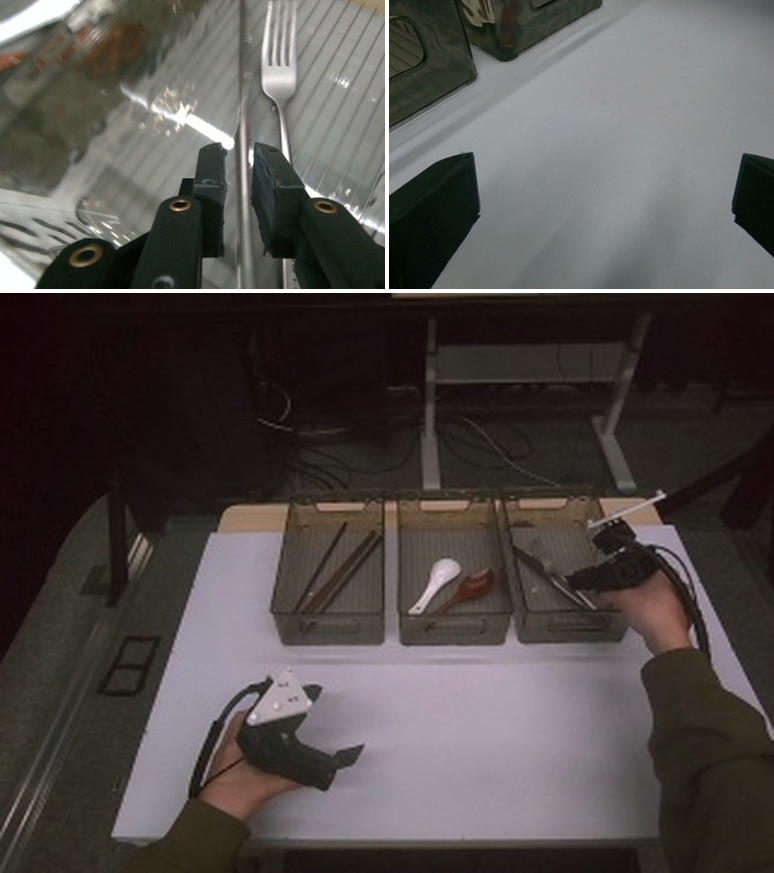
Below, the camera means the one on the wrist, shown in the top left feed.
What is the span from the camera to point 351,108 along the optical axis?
167 mm

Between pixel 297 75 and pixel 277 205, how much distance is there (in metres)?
0.14

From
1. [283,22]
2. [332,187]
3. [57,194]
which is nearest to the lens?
[332,187]

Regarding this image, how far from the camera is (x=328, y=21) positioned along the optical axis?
0.19 meters

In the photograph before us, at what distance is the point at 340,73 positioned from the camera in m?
0.18

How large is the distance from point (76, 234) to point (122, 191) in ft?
0.12

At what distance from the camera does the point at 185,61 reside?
196 millimetres

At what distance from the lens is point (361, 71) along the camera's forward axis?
0.17 m

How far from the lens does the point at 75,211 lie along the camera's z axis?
0.17 metres

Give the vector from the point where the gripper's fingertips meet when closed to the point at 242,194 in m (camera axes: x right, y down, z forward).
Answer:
(0.013, 0.024, 0.045)

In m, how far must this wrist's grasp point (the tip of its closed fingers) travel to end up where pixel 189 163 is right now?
0.06

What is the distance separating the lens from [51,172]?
7.15 inches

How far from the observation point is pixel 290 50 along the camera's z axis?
0.617 feet

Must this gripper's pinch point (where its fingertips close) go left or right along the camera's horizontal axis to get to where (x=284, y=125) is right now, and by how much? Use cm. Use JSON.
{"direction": "right", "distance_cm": 4.4}

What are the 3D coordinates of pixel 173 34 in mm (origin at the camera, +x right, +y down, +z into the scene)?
(-14, -85, 202)

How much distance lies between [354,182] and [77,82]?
0.662 ft

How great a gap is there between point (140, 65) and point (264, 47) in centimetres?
9.3

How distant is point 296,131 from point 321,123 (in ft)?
0.06

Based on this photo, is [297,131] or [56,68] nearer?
[297,131]

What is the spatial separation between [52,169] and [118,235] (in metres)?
0.07

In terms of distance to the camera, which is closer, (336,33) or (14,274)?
(14,274)

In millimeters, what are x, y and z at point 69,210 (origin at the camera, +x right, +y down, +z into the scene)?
(-78, 42, 173)

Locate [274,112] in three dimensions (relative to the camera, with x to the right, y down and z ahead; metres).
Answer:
(0.057, -0.022, 0.175)

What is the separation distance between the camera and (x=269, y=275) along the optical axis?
0.13m

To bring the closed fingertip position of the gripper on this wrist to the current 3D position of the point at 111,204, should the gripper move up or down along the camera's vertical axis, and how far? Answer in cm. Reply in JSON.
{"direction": "down", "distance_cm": 3.1}

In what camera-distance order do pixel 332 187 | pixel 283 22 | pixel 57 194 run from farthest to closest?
1. pixel 283 22
2. pixel 57 194
3. pixel 332 187

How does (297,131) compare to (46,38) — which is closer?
(297,131)
